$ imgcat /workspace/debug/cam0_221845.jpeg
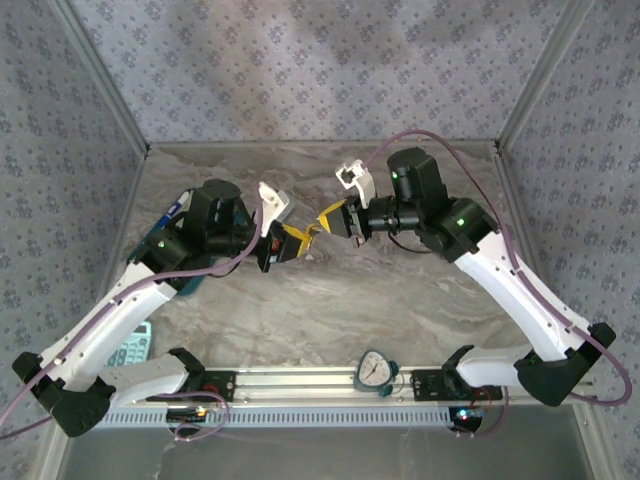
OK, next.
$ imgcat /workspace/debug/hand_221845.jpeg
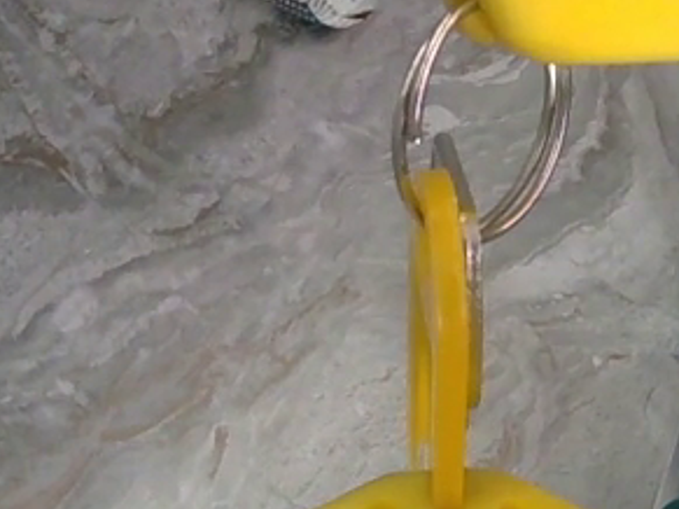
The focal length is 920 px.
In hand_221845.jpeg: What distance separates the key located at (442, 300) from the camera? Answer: About 0.079m.
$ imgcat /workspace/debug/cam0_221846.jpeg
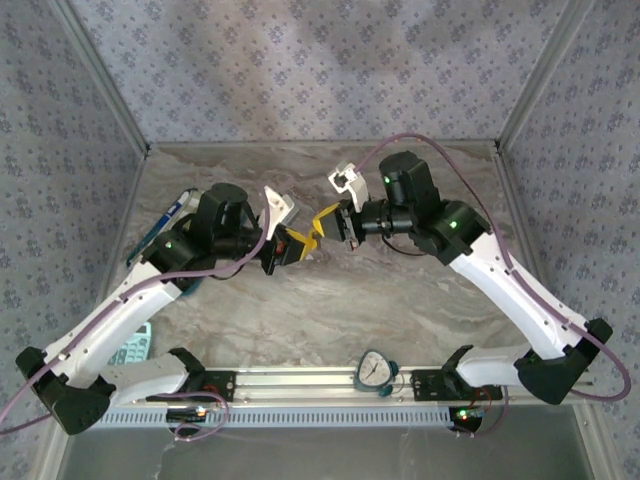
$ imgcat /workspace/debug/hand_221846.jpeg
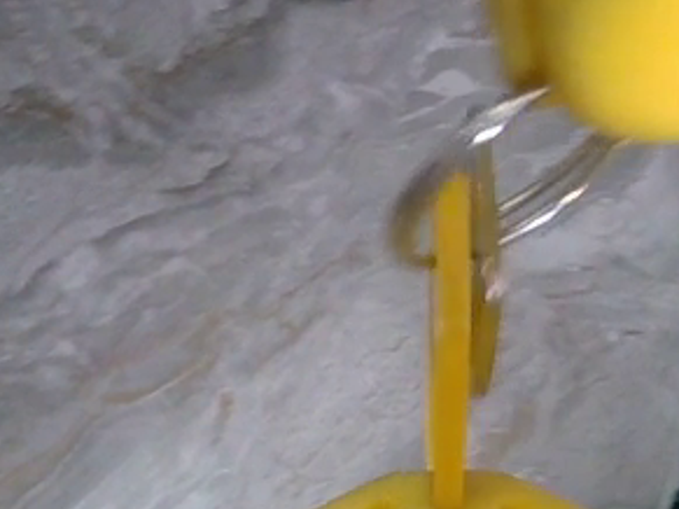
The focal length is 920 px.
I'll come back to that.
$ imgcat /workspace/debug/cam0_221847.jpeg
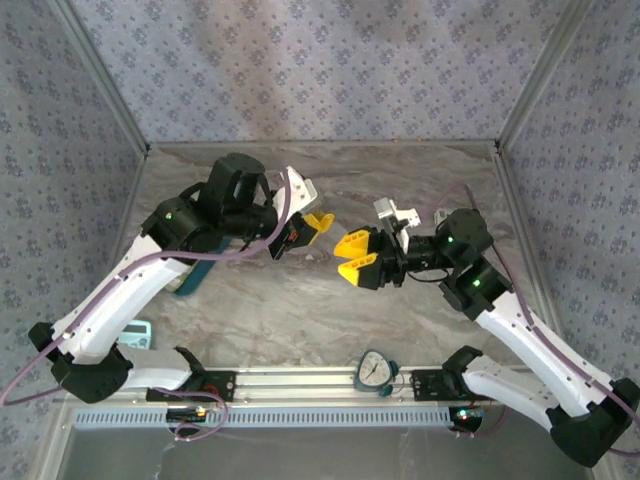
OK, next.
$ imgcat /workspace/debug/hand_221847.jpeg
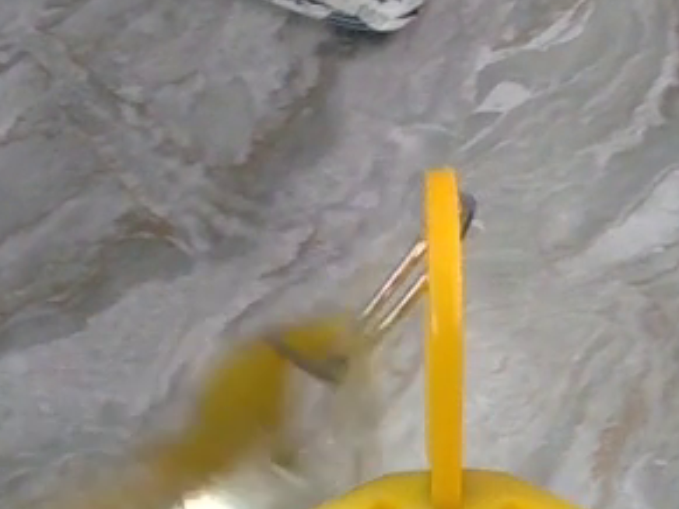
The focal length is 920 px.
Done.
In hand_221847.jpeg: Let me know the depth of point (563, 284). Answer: About 0.492m.
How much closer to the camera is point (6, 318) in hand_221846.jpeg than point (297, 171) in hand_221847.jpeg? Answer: 0.123m.
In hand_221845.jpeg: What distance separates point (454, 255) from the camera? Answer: About 0.079m.
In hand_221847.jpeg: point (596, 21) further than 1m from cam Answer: No.
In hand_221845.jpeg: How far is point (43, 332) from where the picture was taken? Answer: About 0.426m.
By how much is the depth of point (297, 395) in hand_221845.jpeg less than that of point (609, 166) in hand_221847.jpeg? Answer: 0.085m.
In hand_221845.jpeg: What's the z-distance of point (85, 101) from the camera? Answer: About 0.492m.
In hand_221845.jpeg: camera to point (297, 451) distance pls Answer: About 0.427m.
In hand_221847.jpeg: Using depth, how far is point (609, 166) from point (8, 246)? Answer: About 0.338m.
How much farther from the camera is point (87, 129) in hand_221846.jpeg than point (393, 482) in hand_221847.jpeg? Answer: 0.364m.
